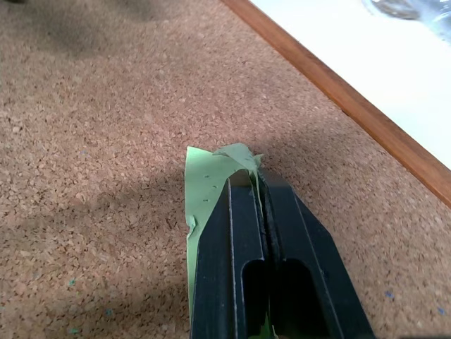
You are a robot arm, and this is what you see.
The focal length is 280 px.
How far away does the spot at (67, 203) sit from the point where this was shot? Report lengths in millimetres.
93

What distance is the green note located at (204, 188) from the camera at? Report lengths in millimetres.
105

What's the range from the camera to the spot at (185, 68)? Report lengths in millimetres.
144

So how far away from us is the spot at (230, 177) in this picture? Report lengths in millimetres.
94

What depth would a depth sensor at the camera report for the spot at (311, 183)? Report lengths in millimetres.
116

From where the camera sits, does the spot at (49, 178) lie nearer than the spot at (339, 178)? Reply YES or NO.
YES.

the camera and the spot at (198, 154) more than 200 millimeters apart? Reply YES or NO.
NO.

